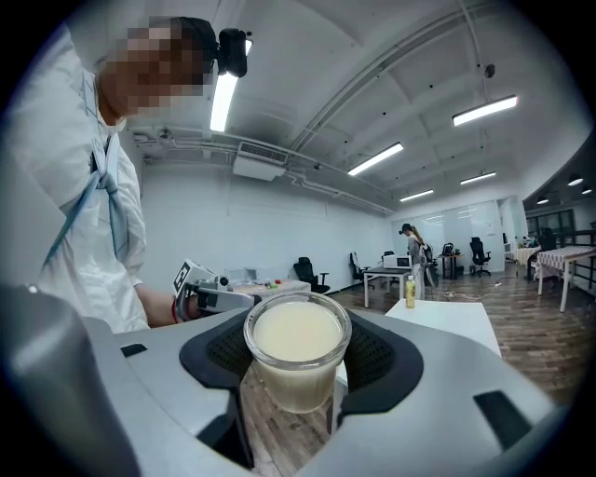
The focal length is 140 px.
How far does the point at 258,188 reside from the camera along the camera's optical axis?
8.719 feet

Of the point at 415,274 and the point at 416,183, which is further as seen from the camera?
the point at 416,183

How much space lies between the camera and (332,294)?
3.29 m

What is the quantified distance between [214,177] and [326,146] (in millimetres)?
2312

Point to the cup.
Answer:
(296, 347)

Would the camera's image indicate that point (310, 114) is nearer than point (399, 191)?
Yes

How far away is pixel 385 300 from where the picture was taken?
8.295ft

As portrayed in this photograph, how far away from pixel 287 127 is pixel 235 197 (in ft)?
5.01

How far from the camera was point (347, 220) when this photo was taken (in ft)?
12.97

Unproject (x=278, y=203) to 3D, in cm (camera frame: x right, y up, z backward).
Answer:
(-41.3, 72.3, -286.7)

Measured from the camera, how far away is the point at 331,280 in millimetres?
3363

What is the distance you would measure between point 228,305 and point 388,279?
3.92 meters

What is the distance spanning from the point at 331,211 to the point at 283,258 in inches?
72.36

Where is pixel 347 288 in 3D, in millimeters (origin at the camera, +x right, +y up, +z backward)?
(1358, -1389, -3638)

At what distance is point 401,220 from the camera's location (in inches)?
187.05

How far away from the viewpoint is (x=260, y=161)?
83.48 inches

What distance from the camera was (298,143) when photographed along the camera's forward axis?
7.052 ft

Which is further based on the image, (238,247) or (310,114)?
(238,247)
